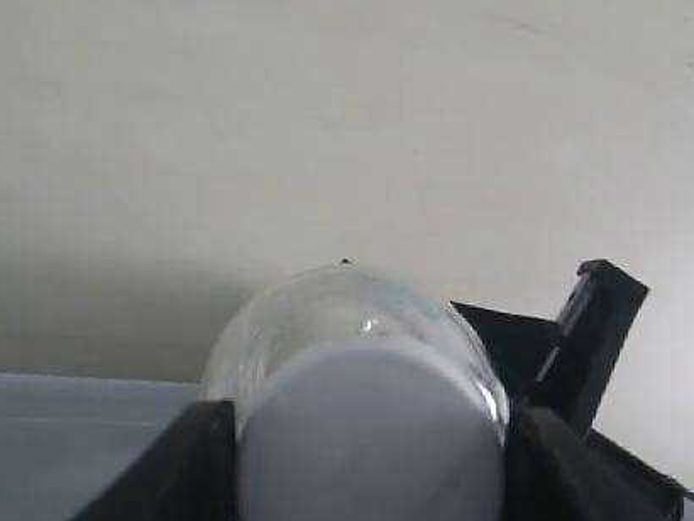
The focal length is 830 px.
- the spot at x=154, y=14 camera depth: 32.2 cm
- d_depth(the spot at x=339, y=220, the spot at x=317, y=503): 25.8 cm
- the white bottle cap located at x=371, y=477 camera distance: 10.0 cm
- the spot at x=178, y=366 depth beyond the spot at x=385, y=504: 22.7 cm
- direct distance the spot at x=317, y=503–the spot at x=178, y=366: 23.9 cm
- camera-to-spot at x=550, y=494 distance: 9.3 cm
- distance from the spot at x=154, y=14 to the white bottle cap located at x=371, y=477: 26.4 cm
- the spot at x=351, y=489 / the spot at x=550, y=494 distance: 2.2 cm
